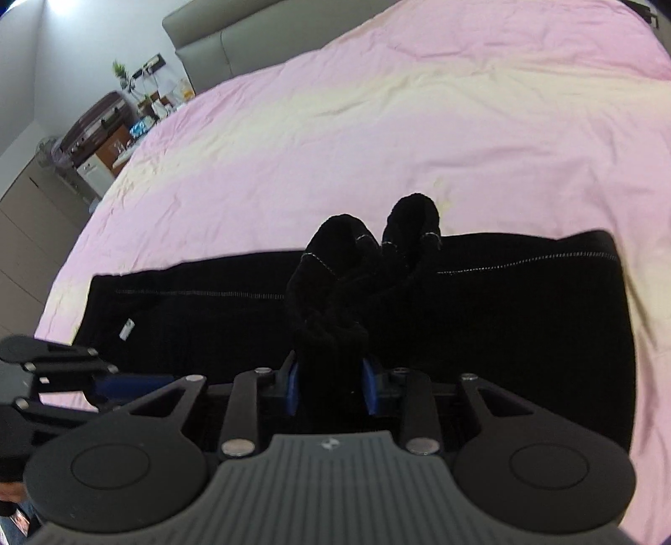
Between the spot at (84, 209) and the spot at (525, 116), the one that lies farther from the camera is the spot at (84, 209).
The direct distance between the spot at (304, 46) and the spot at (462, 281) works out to 1.099 meters.
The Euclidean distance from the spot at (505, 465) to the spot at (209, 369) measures 0.319 meters.
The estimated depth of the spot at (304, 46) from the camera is 0.889 meters.
